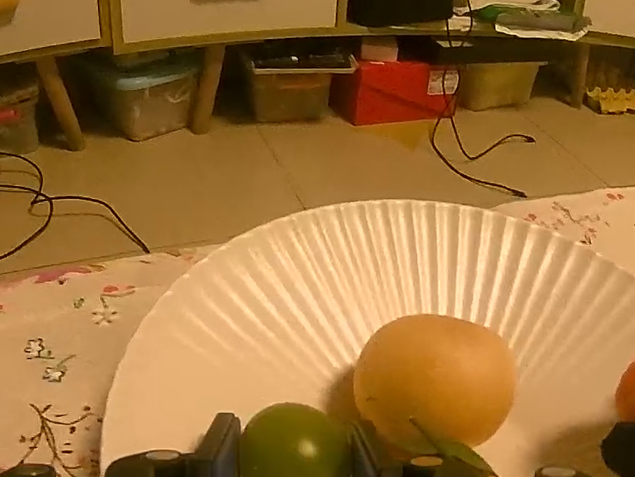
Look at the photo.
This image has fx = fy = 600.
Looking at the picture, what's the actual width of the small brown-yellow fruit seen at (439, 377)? Just about 3.6 cm.
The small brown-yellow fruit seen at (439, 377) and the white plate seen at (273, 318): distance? Somewhere around 6.6 cm.
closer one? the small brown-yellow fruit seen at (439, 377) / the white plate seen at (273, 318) The small brown-yellow fruit is nearer.
